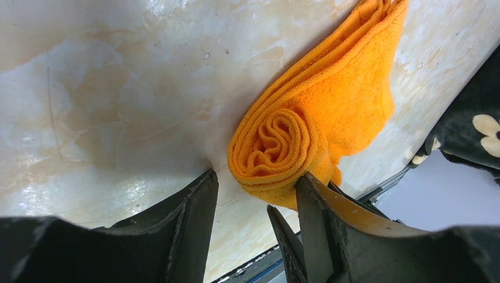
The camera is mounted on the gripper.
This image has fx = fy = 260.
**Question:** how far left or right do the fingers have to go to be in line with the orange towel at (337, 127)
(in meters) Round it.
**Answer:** right by 0.06 m

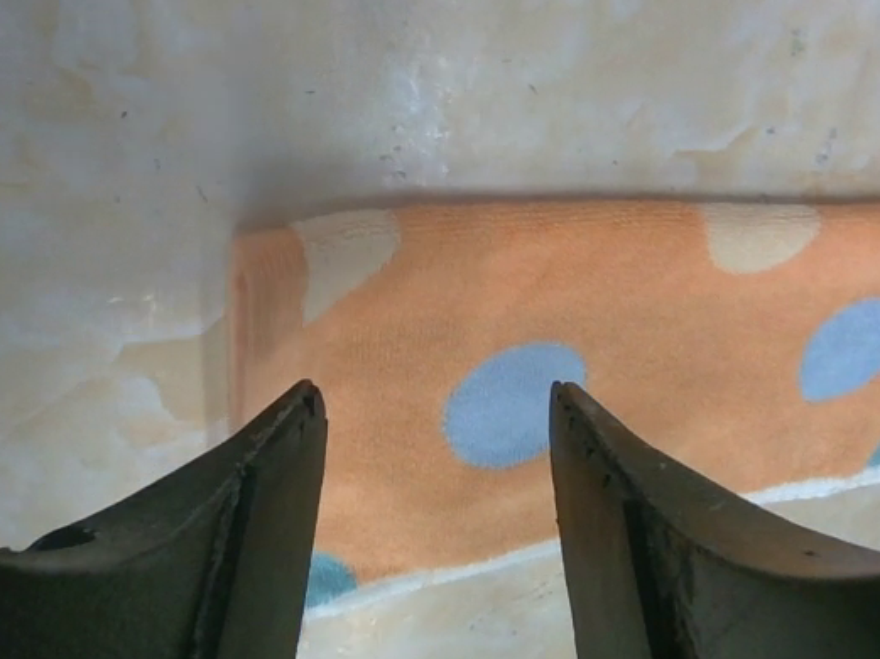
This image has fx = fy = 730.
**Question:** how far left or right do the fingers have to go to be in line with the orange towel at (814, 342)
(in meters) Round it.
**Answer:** right by 0.13 m

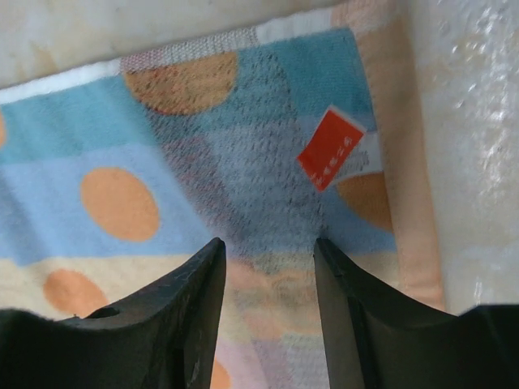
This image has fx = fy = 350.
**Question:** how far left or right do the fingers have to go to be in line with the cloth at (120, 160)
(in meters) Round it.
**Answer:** left by 0.07 m

